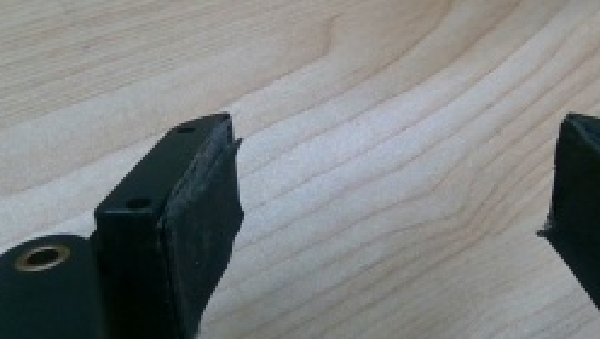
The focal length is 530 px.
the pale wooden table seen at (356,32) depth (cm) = 17
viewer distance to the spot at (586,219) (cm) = 8
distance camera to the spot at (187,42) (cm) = 16
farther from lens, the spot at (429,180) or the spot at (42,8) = spot at (42,8)
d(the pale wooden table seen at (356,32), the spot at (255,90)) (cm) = 4
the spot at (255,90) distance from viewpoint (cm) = 15
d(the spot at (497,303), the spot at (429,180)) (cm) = 4
